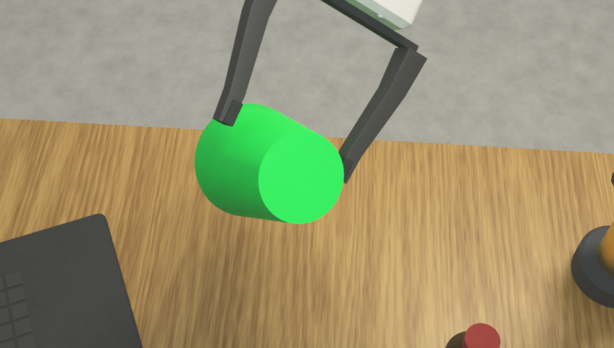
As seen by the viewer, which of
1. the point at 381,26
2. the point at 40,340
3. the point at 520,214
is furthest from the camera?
the point at 520,214

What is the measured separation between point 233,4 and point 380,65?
0.491m

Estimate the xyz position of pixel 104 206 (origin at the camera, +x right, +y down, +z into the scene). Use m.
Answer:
(-0.228, 0.037, 0.921)

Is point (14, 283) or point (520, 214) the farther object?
point (520, 214)

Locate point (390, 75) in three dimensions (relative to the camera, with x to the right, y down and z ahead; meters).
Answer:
(0.061, -0.071, 0.594)

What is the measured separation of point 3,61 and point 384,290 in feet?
5.840

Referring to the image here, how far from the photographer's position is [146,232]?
2.963ft

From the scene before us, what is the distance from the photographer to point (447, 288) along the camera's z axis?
868mm

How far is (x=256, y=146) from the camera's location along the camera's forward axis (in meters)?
0.525

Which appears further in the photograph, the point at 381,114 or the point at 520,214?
the point at 520,214

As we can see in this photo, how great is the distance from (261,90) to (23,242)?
56.27 inches

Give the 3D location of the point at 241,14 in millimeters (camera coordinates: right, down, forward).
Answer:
(-44, -107, 551)

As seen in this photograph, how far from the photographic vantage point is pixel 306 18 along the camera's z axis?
2.426 metres

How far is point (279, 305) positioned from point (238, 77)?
373mm

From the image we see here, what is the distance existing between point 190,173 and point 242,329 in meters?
0.206

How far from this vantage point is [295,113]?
2.219 meters

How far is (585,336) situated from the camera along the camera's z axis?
0.839m

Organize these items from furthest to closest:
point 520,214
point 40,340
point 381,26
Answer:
point 520,214, point 40,340, point 381,26

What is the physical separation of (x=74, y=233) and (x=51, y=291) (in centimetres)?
7.1

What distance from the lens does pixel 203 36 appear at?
2.379 m

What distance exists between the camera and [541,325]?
845mm

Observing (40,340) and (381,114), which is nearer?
(381,114)

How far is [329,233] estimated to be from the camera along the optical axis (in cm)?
90.5
